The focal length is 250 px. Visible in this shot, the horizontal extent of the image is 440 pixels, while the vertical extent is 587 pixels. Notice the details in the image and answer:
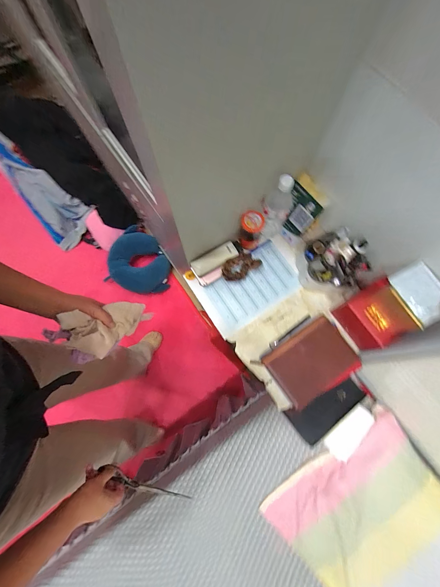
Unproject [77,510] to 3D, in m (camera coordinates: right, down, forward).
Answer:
(-0.244, 0.373, 0.425)

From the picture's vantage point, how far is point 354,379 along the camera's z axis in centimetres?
70.8

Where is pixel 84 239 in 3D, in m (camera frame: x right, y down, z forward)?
(-0.738, -0.293, 1.347)

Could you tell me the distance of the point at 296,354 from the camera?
0.640 metres

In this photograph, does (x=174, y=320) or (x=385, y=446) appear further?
(x=174, y=320)

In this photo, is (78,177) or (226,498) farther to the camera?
(78,177)

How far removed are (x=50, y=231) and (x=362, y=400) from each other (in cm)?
153.4

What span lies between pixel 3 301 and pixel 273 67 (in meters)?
0.605

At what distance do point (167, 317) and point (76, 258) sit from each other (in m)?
0.595

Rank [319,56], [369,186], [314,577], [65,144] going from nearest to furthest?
[319,56], [369,186], [314,577], [65,144]

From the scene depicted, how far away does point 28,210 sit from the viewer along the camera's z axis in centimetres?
126.5

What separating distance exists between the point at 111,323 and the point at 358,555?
80.0 cm

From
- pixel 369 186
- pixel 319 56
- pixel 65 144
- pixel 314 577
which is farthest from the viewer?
pixel 65 144

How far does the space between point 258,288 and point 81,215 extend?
1.055 metres

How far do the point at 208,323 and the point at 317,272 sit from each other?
694 millimetres

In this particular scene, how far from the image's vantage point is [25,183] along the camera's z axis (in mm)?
1194

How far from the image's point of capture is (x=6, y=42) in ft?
3.756

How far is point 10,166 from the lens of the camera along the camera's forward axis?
116.8 centimetres

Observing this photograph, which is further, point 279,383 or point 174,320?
point 174,320

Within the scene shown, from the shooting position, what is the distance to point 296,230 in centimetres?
71.0

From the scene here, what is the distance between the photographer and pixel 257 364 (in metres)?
0.655

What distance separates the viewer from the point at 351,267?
2.052 feet

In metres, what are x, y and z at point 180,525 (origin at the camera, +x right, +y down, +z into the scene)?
(-0.106, 0.617, 0.658)
